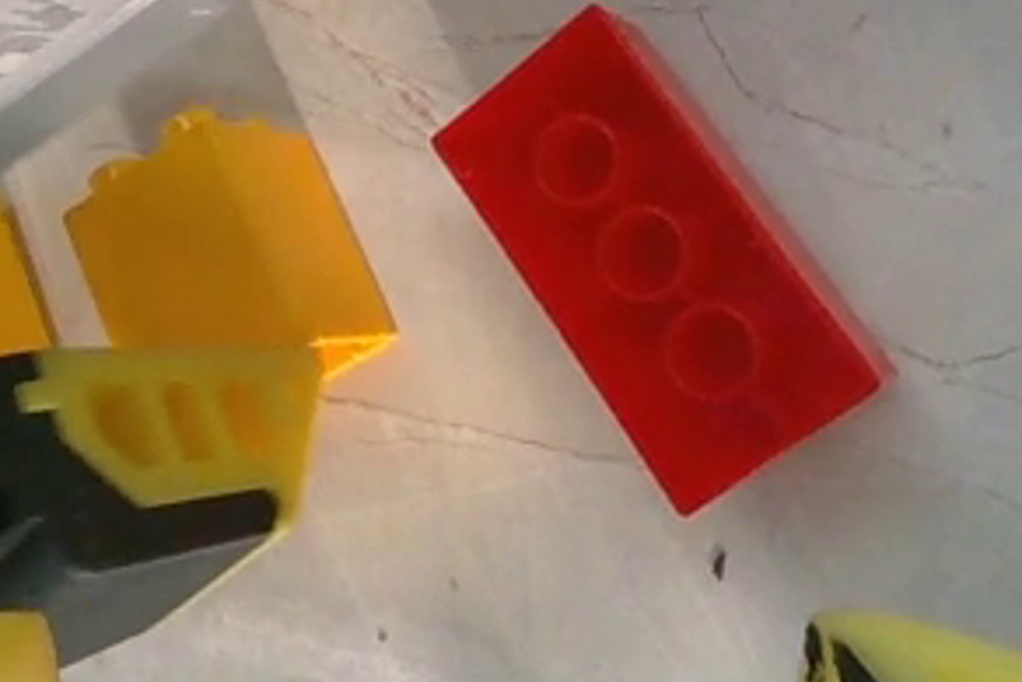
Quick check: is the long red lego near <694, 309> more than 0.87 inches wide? Yep.
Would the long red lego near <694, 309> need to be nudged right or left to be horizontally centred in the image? Left.
